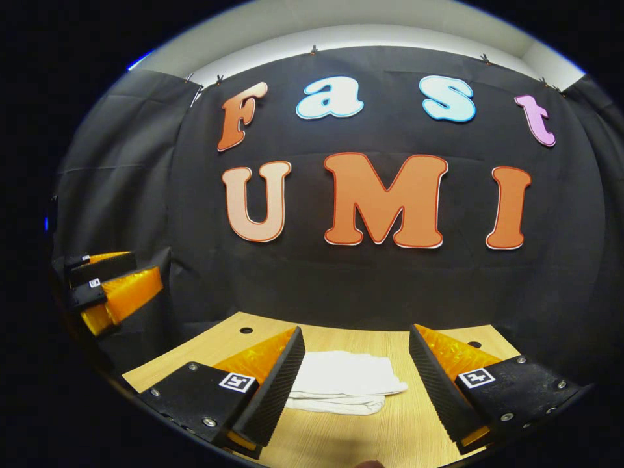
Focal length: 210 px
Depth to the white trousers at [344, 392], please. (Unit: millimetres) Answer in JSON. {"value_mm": 359}
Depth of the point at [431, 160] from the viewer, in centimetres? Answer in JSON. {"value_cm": 46.8}
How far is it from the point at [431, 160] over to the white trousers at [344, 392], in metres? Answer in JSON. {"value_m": 0.720}
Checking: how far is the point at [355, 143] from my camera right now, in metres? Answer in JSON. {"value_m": 0.534}
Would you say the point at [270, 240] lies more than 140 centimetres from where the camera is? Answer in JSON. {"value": false}
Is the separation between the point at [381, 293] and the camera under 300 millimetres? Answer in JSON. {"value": false}
